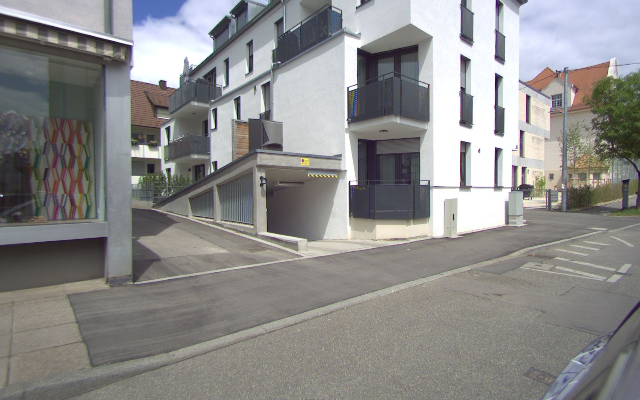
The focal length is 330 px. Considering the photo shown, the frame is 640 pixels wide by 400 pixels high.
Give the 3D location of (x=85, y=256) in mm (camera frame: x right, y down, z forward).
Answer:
(-3323, 832, 4781)

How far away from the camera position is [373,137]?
1148 centimetres

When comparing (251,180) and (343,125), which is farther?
(343,125)

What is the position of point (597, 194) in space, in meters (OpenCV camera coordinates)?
(21.12, -0.12, 24.82)

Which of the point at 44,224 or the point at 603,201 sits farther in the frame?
the point at 603,201

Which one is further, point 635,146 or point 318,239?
point 635,146

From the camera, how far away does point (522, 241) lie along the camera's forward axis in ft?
30.9

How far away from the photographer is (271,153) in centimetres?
931

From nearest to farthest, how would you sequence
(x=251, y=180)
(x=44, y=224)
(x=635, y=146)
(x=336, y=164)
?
(x=44, y=224), (x=251, y=180), (x=336, y=164), (x=635, y=146)

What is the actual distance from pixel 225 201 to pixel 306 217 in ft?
10.2

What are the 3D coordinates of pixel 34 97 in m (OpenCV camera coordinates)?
(-4.38, -1.48, 5.16)

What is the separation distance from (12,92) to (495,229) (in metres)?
13.7

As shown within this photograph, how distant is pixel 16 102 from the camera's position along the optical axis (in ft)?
16.5

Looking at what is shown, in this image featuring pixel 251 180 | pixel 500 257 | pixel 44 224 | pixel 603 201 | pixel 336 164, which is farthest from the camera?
pixel 603 201

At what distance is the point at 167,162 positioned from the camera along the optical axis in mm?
24400

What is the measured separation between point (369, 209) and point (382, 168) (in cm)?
231

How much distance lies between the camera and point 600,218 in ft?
54.0

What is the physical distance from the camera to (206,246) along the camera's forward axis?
25.5 feet

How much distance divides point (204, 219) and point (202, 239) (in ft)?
12.5

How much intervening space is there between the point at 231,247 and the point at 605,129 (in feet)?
85.0

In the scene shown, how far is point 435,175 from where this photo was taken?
34.6ft

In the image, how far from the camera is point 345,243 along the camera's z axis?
9.07 m

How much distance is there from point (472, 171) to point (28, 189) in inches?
488
